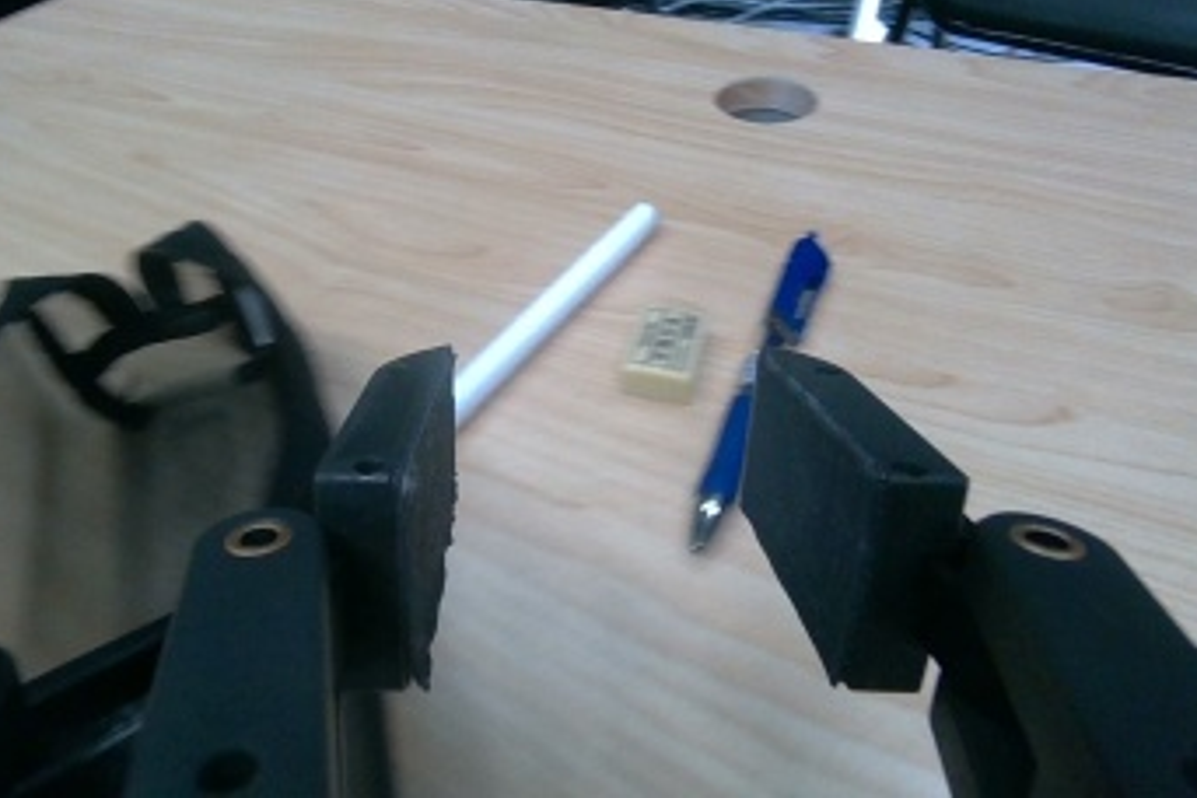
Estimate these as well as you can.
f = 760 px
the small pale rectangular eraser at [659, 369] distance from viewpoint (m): 0.240
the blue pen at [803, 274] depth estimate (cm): 27.2
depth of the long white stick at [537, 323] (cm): 26.3
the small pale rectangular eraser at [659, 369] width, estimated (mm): 20
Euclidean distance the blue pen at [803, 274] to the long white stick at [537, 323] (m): 0.097
